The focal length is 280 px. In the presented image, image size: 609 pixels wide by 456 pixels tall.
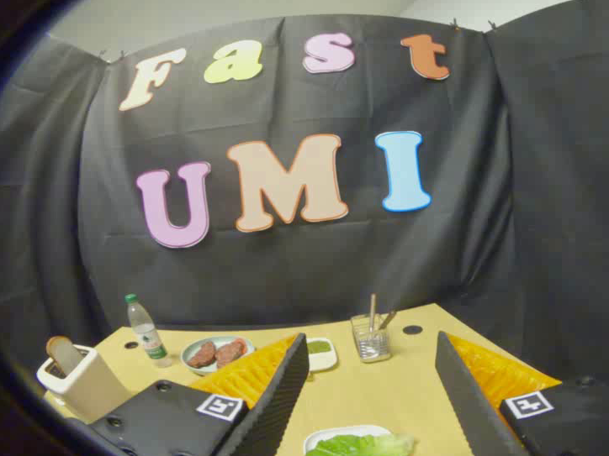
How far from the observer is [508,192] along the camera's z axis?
2.556 ft

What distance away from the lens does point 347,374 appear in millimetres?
526

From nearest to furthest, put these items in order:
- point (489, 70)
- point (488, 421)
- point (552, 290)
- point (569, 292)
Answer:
1. point (488, 421)
2. point (569, 292)
3. point (552, 290)
4. point (489, 70)

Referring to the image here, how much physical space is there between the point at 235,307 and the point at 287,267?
25.7 cm

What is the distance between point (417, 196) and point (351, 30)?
0.828 meters

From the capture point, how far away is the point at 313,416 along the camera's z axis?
397mm

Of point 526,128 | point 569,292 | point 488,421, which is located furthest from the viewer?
point 526,128

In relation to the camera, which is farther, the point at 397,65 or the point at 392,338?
the point at 397,65

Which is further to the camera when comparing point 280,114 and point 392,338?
point 280,114

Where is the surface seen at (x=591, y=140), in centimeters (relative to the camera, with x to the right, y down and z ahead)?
(75.6, -29.6, 40.4)

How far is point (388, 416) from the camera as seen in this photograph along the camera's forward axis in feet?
1.178

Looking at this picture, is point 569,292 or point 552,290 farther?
point 552,290

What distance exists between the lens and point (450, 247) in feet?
2.697

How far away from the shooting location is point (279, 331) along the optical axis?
2.738 ft

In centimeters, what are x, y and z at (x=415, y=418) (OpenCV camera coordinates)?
(15.8, 37.9, 33.5)

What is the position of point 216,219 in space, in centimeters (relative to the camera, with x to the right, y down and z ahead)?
(-29.8, -3.1, 89.7)

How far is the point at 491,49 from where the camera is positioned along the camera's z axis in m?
0.703

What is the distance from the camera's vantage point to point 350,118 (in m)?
0.852

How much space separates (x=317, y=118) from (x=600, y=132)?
0.890 meters

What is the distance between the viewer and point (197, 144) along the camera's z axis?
88.2 cm

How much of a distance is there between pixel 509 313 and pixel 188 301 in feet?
3.895

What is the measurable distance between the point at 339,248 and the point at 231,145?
1.756 feet

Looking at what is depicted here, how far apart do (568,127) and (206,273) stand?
1295 mm
